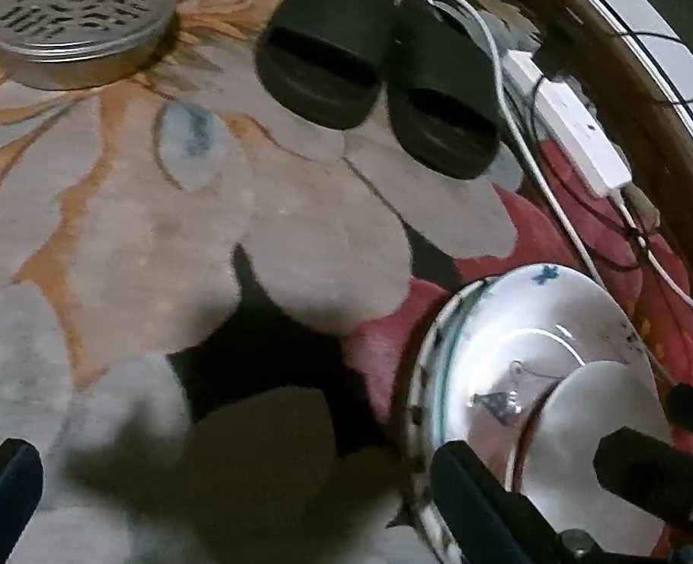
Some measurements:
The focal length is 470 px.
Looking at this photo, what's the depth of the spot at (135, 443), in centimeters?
It's about 19.1 cm away.
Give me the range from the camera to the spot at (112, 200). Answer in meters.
Depth: 0.234 m.
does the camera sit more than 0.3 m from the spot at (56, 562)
Nope.
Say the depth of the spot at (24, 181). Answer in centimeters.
It's roughly 21.6 cm from the lens.
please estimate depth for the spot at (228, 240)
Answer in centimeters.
Its depth is about 25.3 cm.
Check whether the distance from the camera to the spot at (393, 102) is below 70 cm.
Yep.
